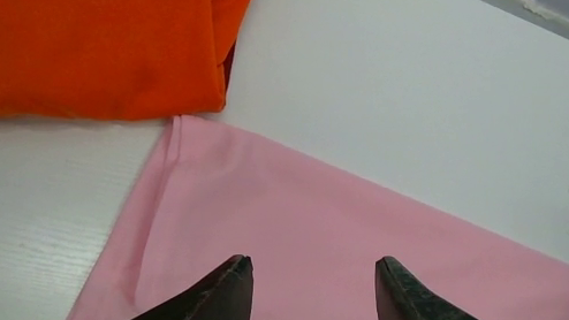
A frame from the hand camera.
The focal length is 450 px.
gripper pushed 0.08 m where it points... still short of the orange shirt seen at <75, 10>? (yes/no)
yes
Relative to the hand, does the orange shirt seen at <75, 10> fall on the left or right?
left
